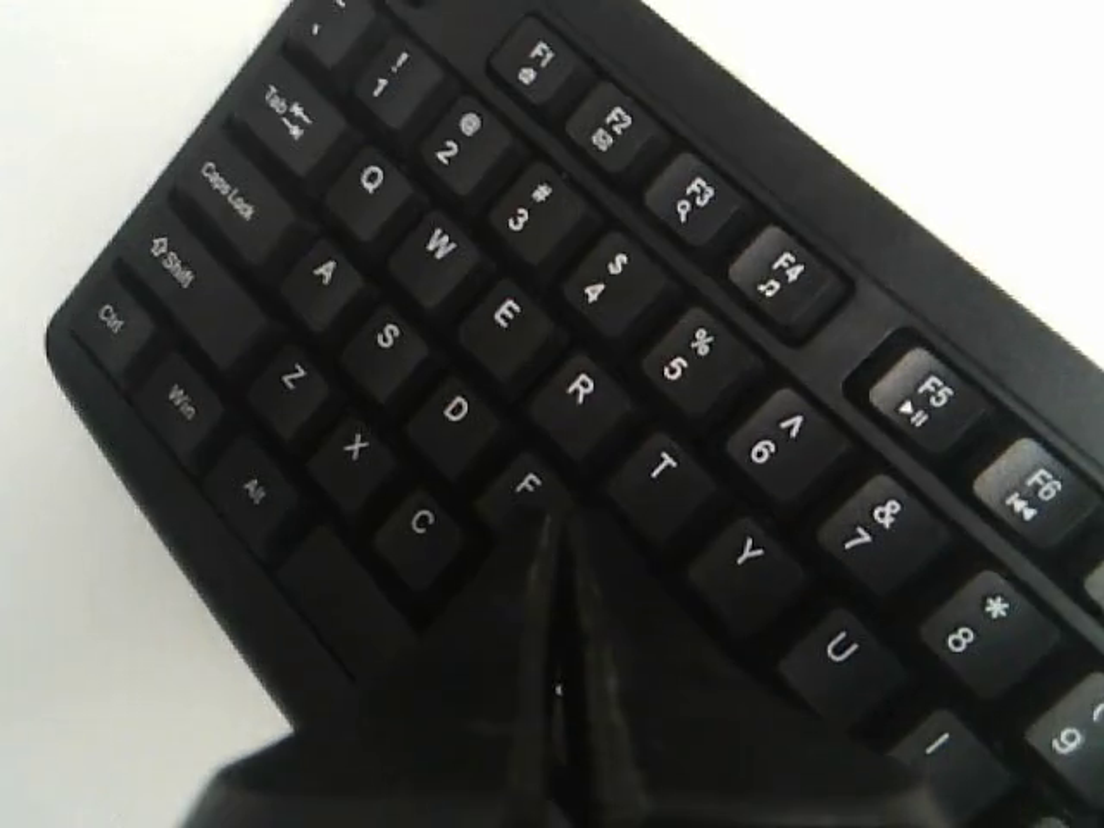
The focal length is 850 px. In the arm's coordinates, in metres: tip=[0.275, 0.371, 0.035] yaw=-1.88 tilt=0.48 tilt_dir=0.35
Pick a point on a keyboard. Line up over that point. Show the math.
Keyboard: pixel (476, 259)
Where the gripper would land: (602, 583)
Offset right in the image: about -0.025 m
Offset up in the image: about 0.056 m
Image right, in the arm's axes = (cos(yaw), sin(yaw)) = (cos(-1.88), sin(-1.88)) = (-0.304, -0.953)
Image up, in the arm's axes = (-sin(yaw), cos(yaw)) = (0.953, -0.304)
Move = offset right * image right + offset up * image up = -0.025 * (-0.304, -0.953) + 0.056 * (0.953, -0.304) = (0.061, 0.007) m
Target = tip + move = (0.275, 0.371) + (0.061, 0.007) = (0.336, 0.378) m
Distance to move = sqrt(0.061^2 + 0.007^2) = 0.061 m
Lined up before moving (within 0.02 m)? 0.061 >= 0.02, so no
